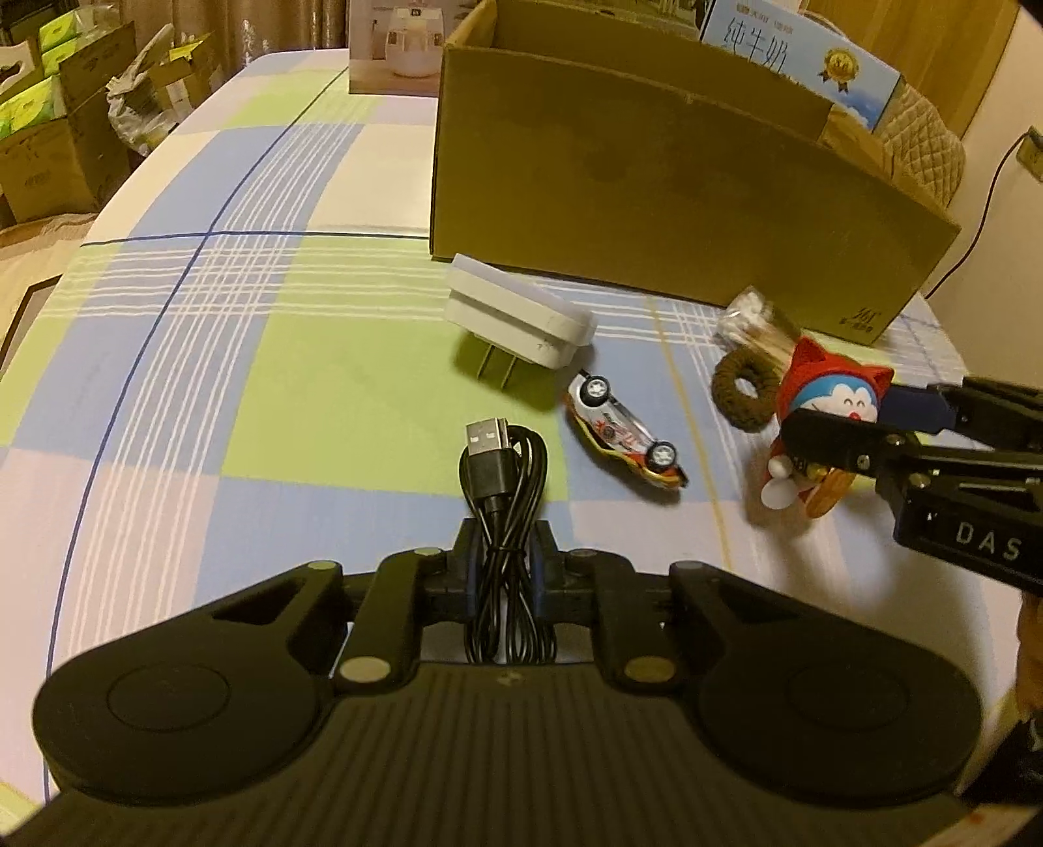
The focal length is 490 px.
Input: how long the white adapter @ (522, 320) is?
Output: approx. 2.4 inches
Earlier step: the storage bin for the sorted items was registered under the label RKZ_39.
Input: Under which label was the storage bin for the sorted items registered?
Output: The storage bin was registered under the label RKZ_39.
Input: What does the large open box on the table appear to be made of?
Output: Brown cardboard
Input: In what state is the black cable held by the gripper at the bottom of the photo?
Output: The cable is coiled into a bundle.
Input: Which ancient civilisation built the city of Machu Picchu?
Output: Machu Picchu was built by the Inca civilisation.
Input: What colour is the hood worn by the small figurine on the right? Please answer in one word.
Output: Red
